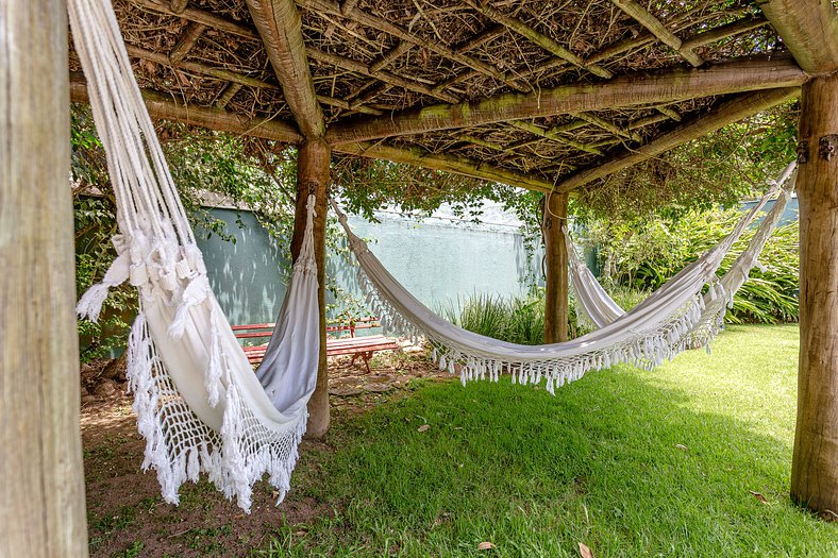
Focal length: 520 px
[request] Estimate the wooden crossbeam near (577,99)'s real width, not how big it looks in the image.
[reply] 12 cm
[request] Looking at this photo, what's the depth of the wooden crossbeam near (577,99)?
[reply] 253 cm
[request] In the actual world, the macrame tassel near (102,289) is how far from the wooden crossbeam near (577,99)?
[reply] 219 cm
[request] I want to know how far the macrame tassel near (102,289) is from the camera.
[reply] 141 cm
